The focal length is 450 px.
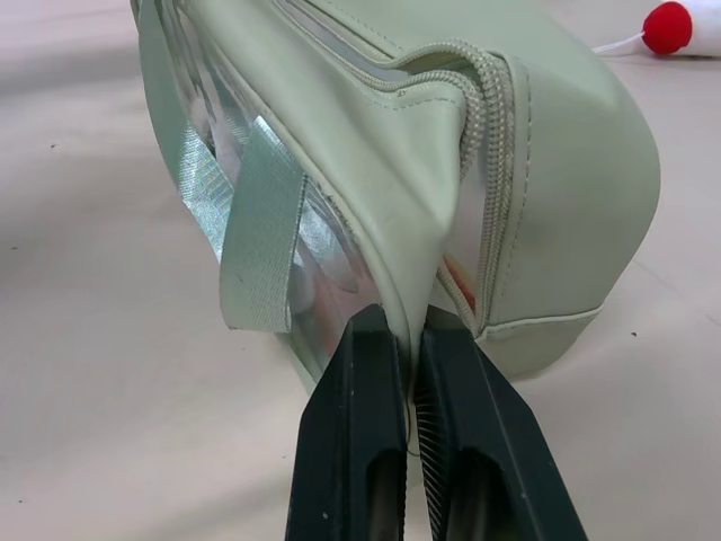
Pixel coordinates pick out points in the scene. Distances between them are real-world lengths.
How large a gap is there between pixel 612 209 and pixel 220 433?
0.164 m

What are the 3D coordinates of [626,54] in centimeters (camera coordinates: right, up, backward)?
(26.9, 21.7, -43.8)

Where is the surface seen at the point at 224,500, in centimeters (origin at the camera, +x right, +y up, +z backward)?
(-5.0, -8.7, -16.8)

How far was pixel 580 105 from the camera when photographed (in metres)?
0.092

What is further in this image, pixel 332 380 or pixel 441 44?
pixel 441 44

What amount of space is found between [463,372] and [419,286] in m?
0.018

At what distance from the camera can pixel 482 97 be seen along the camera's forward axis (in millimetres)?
87

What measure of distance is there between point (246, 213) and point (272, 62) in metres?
0.033

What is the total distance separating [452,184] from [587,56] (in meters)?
0.059

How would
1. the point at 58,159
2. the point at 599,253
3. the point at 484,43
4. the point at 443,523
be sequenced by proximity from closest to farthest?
the point at 443,523
the point at 484,43
the point at 599,253
the point at 58,159

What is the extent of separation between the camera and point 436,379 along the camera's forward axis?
0.068m

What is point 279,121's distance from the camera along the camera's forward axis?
9.0 cm

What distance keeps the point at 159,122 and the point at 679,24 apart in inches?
18.88

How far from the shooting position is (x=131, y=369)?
20.1 cm

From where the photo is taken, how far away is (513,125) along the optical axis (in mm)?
87

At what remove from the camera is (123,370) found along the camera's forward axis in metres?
0.201

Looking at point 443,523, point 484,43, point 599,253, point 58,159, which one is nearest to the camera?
point 443,523

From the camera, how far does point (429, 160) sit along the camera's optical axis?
3.46 inches

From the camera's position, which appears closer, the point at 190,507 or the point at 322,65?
the point at 322,65

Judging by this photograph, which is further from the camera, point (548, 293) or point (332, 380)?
point (548, 293)

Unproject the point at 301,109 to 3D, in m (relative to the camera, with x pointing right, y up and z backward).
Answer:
(-0.011, 0.033, -0.089)

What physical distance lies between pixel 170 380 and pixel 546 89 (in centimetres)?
18.5

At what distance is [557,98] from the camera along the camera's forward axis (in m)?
0.090
